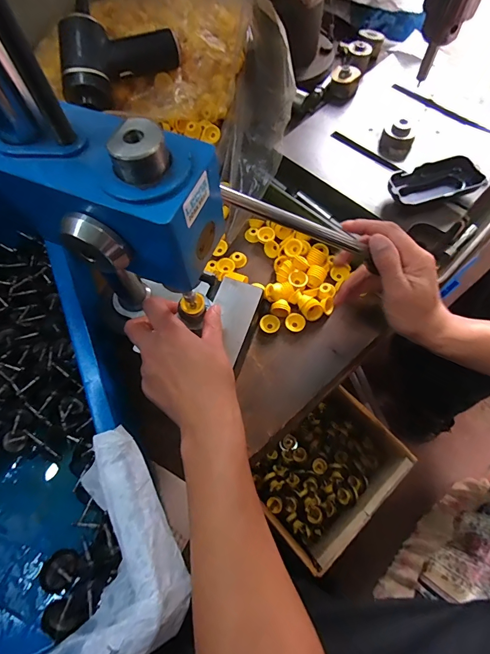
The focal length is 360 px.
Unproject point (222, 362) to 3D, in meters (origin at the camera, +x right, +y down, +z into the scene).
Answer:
(-0.020, 0.030, 0.319)

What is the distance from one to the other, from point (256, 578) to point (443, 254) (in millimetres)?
407

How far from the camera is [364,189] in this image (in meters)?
0.459

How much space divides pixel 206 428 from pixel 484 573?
42.5cm

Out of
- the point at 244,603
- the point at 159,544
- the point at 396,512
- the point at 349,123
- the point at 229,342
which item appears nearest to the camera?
the point at 244,603

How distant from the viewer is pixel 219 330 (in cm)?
35.6

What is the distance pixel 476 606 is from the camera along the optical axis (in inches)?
13.78

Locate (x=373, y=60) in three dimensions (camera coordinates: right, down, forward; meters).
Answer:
(0.207, -0.428, 0.561)

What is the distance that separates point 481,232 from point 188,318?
37.8cm

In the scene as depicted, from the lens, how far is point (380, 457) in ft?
2.122

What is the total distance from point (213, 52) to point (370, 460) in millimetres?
695

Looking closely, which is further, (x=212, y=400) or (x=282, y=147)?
(x=282, y=147)

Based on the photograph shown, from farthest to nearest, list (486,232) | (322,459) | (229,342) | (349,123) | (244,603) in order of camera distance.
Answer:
(322,459)
(349,123)
(486,232)
(229,342)
(244,603)

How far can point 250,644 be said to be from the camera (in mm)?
223

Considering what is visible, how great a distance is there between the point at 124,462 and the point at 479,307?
20.87 inches

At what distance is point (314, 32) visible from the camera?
48.9 cm

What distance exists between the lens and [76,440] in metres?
0.381

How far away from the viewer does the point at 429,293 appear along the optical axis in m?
0.339

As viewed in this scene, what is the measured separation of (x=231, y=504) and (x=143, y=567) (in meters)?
0.071

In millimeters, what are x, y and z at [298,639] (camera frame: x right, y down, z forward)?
(34, 197, 237)

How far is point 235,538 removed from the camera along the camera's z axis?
0.248 meters

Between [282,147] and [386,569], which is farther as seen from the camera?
[386,569]

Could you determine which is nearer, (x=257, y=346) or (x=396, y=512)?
(x=257, y=346)
